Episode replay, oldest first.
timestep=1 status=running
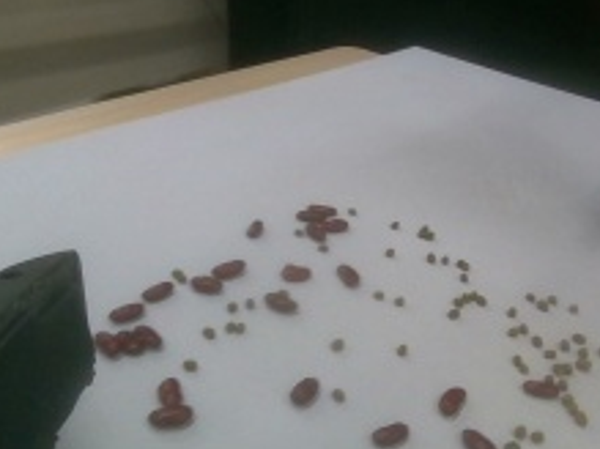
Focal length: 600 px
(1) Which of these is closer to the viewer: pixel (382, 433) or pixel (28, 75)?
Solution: Pixel (382, 433)
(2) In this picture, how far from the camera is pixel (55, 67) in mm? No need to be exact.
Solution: 1480 millimeters
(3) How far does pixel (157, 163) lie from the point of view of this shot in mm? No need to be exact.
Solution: 408 millimeters
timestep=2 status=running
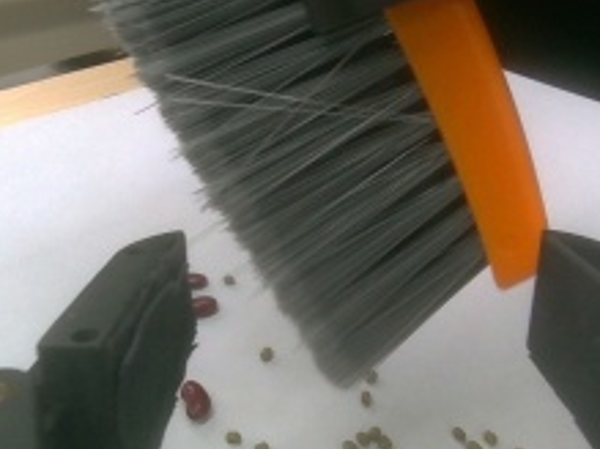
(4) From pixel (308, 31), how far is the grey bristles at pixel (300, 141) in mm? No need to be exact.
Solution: 24 millimeters
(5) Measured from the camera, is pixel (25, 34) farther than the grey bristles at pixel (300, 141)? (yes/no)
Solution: Yes
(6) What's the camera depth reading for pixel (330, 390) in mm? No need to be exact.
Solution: 217 millimeters
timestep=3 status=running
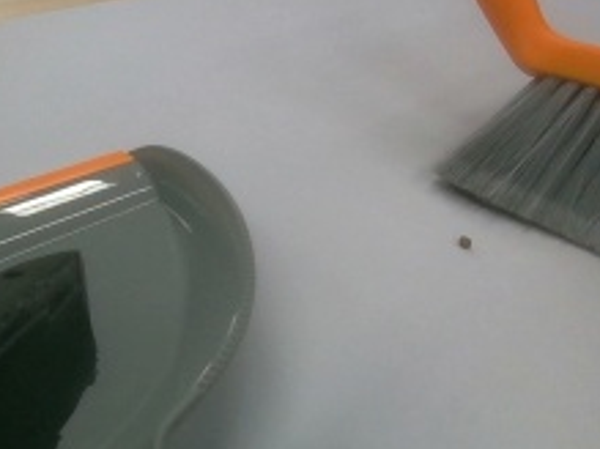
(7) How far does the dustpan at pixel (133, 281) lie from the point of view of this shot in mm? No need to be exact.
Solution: 209 millimeters
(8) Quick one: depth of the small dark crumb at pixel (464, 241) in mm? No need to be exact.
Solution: 243 millimeters
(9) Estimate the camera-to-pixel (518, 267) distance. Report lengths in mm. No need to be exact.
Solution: 236 millimeters
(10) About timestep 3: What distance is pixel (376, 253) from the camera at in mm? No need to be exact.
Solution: 234 millimeters
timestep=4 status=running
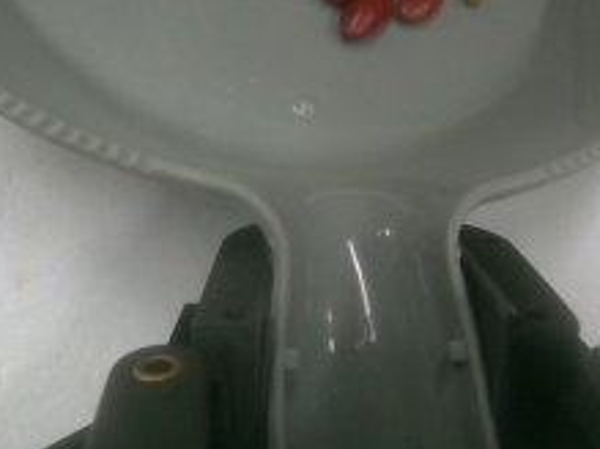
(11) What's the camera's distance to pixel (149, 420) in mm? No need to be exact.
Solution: 61 millimeters
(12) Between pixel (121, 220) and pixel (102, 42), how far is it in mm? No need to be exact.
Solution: 34 millimeters
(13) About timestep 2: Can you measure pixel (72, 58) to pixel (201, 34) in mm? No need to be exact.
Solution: 1500 millimeters
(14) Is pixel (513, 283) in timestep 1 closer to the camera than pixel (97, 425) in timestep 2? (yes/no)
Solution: No
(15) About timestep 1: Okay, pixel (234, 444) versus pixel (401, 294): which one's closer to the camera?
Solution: Pixel (234, 444)
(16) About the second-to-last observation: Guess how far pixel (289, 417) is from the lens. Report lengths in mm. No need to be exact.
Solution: 175 millimeters
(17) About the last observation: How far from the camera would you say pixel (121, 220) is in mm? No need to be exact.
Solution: 117 millimeters
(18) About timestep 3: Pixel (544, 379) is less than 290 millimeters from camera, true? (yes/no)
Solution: Yes
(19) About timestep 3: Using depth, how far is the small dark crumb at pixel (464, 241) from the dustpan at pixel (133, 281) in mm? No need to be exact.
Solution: 131 millimeters
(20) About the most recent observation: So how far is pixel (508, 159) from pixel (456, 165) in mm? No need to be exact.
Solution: 9 millimeters
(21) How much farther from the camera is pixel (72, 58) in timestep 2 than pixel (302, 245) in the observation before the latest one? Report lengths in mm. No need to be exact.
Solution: 1244 millimeters
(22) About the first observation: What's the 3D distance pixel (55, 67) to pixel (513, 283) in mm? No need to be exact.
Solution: 1435 millimeters
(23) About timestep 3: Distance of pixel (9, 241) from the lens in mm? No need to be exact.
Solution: 214 millimeters
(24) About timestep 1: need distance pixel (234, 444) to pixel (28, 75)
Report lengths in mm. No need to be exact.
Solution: 1451 millimeters
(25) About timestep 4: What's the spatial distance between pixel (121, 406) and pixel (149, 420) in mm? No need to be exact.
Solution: 4 millimeters
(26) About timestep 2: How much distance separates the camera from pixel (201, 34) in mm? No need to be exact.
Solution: 128 millimeters
